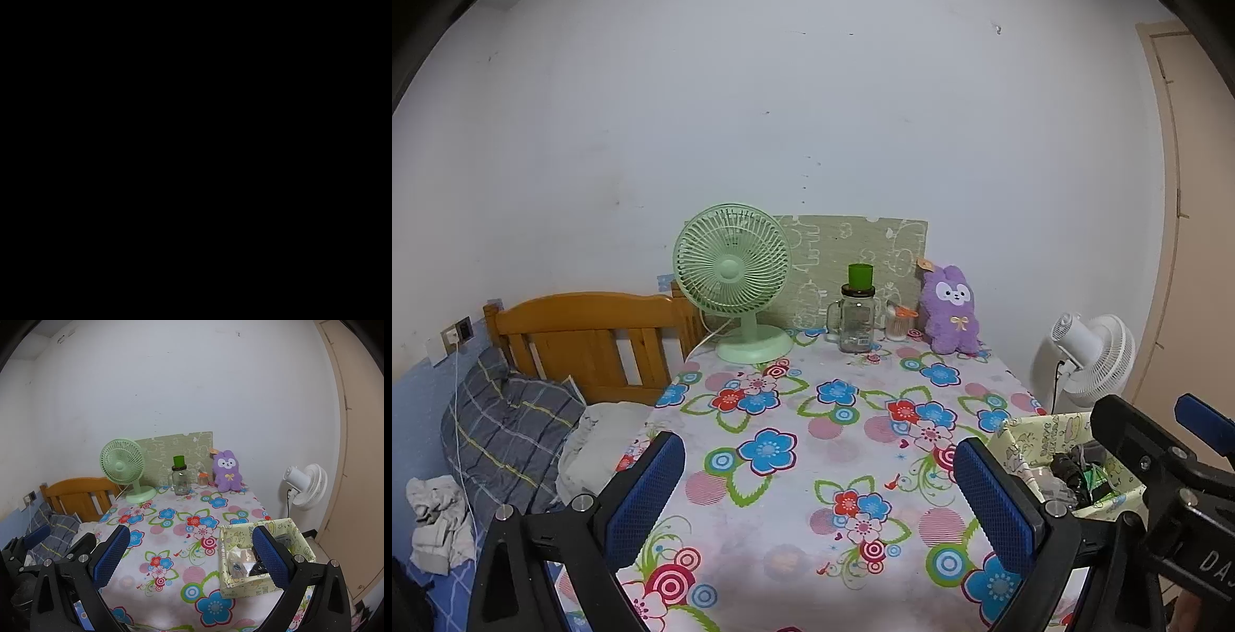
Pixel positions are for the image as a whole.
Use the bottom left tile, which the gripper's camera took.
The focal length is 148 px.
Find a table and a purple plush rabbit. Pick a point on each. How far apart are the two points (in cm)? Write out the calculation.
Table: pixel (168, 603), depth ≈ 24.4 cm
Purple plush rabbit: pixel (227, 471), depth ≈ 69.0 cm
Difference across the image ≈ 39.1 cm
Depth difference = 69.0 - 24.4 = 44.6 cm
Total distance = √(difference across the image² + depth difference²) = √(39.1² + 44.6²) = 59.3 cm
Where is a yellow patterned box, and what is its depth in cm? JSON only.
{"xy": [242, 586], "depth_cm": 20.3}
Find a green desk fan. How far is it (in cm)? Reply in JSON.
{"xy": [124, 474], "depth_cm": 58.7}
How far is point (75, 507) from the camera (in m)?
0.886
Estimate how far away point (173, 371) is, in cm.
60.1
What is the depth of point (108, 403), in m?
0.654
